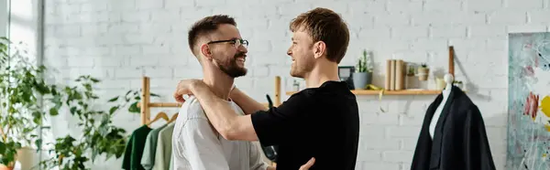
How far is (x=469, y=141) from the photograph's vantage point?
356 cm

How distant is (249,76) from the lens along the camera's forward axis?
14.6 feet

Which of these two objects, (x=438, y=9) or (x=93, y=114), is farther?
(x=93, y=114)

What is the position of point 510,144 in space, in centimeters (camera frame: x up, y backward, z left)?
(-34, -388, -134)

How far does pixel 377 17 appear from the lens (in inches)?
164

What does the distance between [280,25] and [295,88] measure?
42 cm

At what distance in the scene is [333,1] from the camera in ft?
14.0

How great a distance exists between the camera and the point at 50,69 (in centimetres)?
500

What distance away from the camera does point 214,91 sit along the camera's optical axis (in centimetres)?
241

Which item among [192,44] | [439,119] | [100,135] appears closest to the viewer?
[192,44]

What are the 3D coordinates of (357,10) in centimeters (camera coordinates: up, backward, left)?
(46, -420, -51)

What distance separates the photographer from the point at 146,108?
4285mm

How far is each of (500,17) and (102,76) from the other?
273 cm

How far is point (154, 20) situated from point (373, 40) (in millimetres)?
1544

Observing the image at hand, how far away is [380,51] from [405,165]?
2.34ft

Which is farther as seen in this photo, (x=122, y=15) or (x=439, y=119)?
(x=122, y=15)

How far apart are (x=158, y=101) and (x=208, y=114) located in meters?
2.55

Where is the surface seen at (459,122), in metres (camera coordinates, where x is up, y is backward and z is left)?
(-0.20, -3.63, -0.99)

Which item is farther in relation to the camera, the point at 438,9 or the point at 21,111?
the point at 21,111

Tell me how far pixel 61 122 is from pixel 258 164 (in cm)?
288

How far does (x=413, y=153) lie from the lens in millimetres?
4086

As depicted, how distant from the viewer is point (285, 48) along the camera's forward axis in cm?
436

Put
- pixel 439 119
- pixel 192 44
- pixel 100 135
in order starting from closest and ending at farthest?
pixel 192 44 < pixel 439 119 < pixel 100 135
